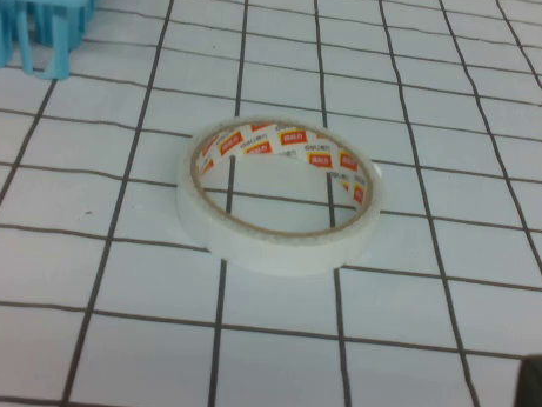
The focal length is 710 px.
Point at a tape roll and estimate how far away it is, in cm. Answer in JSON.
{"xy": [259, 248], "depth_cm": 28.6}
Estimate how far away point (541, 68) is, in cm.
48.6
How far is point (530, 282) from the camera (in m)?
0.321
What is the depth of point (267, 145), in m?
0.350
